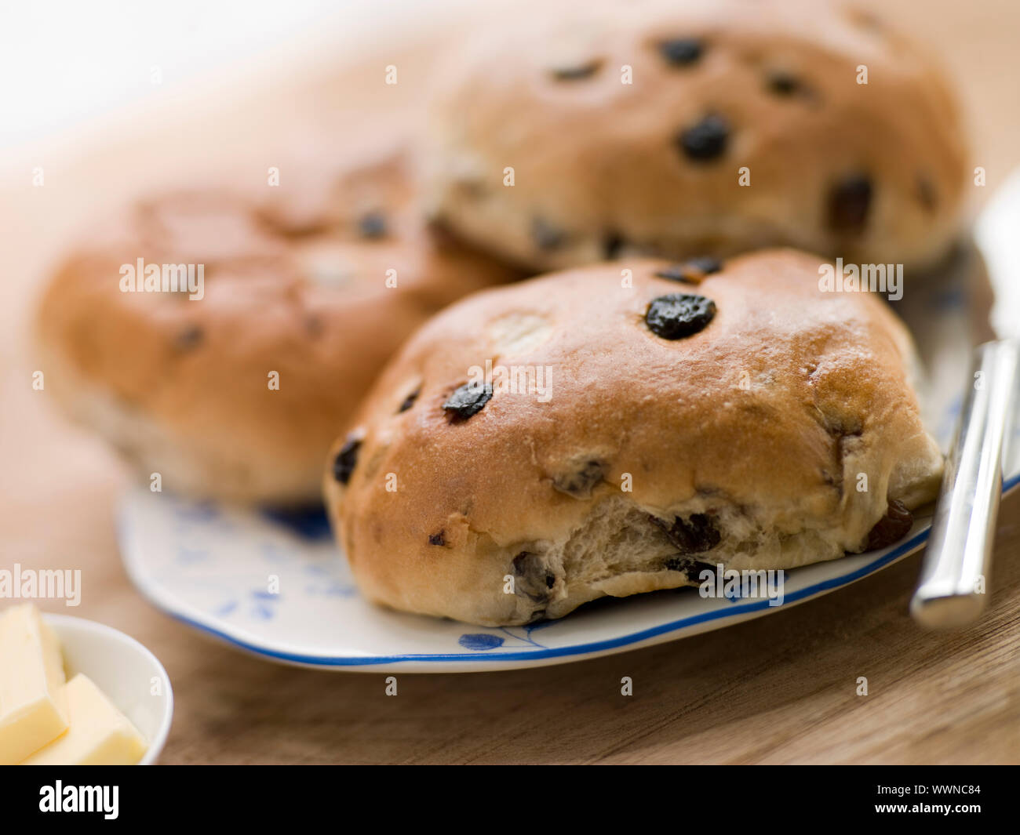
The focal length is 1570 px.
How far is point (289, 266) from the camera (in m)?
0.350
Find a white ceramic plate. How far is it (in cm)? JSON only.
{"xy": [366, 634], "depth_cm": 27.3}
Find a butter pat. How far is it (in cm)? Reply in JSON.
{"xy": [92, 732], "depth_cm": 24.6}
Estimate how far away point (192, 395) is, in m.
0.329
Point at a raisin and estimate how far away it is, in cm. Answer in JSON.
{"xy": [679, 315], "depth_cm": 26.7}
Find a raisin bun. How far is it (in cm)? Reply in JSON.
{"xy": [631, 438], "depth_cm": 25.1}
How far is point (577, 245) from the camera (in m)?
0.325
